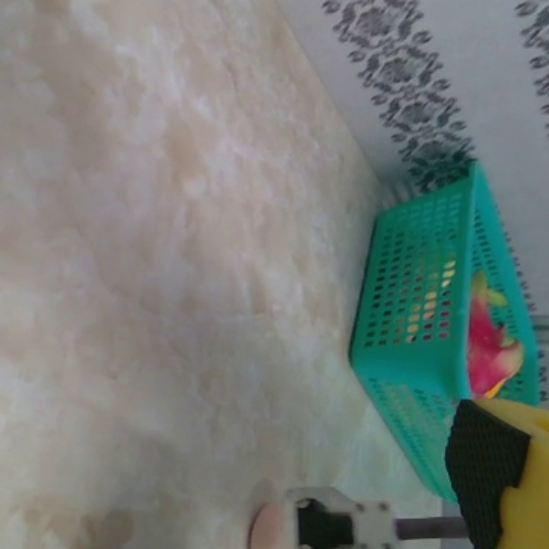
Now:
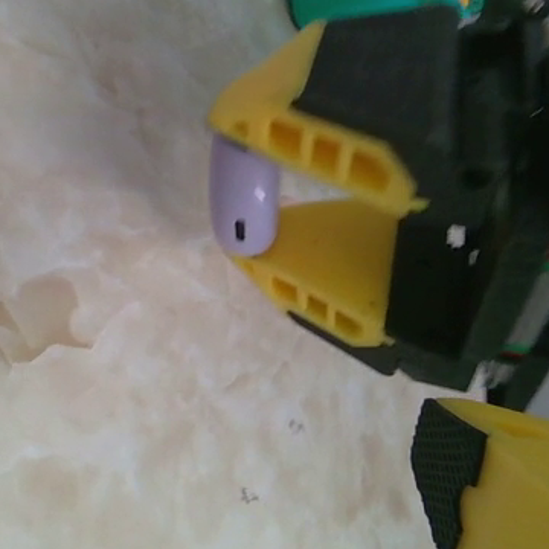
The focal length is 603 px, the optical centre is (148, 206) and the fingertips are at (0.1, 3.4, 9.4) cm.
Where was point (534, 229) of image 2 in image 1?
out of view
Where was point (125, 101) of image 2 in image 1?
[212, 398]
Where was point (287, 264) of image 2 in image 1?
out of view
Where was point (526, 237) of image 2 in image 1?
out of view
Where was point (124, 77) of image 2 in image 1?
[217, 379]
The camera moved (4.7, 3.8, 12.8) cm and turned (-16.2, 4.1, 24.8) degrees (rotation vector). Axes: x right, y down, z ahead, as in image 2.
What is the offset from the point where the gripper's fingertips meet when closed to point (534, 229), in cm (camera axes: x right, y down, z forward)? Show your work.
Match in image 1: out of view, so can't triangulate
Depth by eye ≈ 13.2 cm
Right of the camera ≈ 8.6 cm
Down from the camera ≈ 0.5 cm
From the fingertips = (right, down, depth) − fingertips = (8.6, 0.5, 13.2) − (0.1, 3.4, 9.4) = (8.5, -2.9, 3.8) cm
Would closing now pinch that exact spot? no
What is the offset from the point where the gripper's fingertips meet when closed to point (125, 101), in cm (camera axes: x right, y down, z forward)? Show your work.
Match in image 1: (212, 398)
Lens distortion: small
Without the rotation = (212, 398) rotated by (16.2, -4.1, -24.8) degrees = (203, 193)
Parallax in y = 193 − 101 = 92 px
Pixels from centre = 193 − 206 = -13 px
Depth = (focal length × move down − pixels from centre × move ahead) / parallax = (603 × 3.8 − (-13) × 12.8) / 92 = (2291.4 − (-166.4)) / 92 = 2457.8 / 92 = 26.7 cm
Right of the camera = (x − centre x) × depth / focal length = (125 − 148) × 26.7 / 603 = -1.0 cm
Down from the camera = (y − centre y) × depth / focal length = (101 − 206) × 26.7 / 603 = -4.6 cm
From the fingertips = (right, down, depth) − fingertips = (-1.0, -4.6, 26.7) − (0.1, 3.4, 9.4) = (-1.1, -8.0, 17.3) cm
Would closing now pinch that exact spot? no
